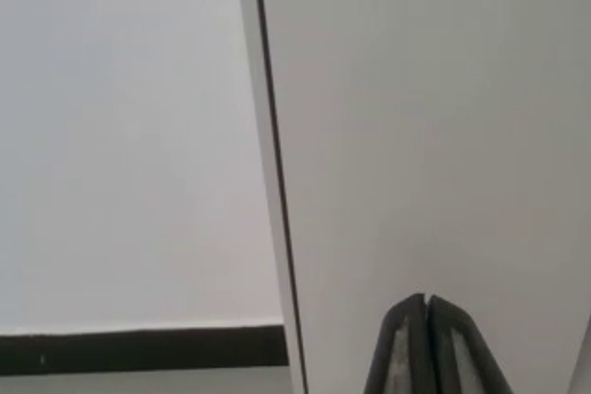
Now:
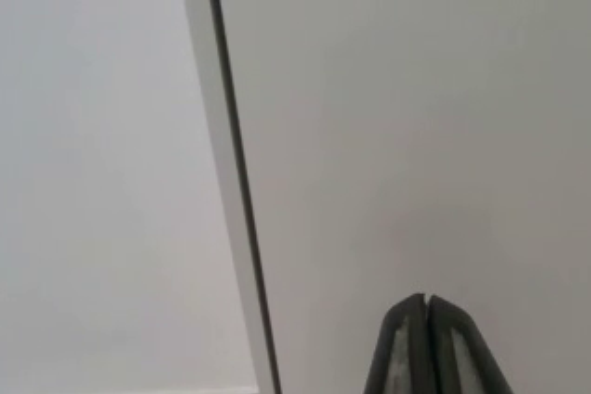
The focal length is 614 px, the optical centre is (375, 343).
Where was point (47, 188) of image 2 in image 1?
[94, 129]
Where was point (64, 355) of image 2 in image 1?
[100, 285]
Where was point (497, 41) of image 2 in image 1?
out of view
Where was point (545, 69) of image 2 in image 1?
out of view
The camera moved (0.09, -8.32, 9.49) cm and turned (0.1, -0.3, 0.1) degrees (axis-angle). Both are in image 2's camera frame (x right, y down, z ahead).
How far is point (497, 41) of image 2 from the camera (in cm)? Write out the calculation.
Match in image 1: out of view, so can't triangulate
Estimated depth ≈ 21.4 cm
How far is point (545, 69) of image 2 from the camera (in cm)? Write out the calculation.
Match in image 1: out of view, so can't triangulate
Estimated depth ≈ 22.2 cm
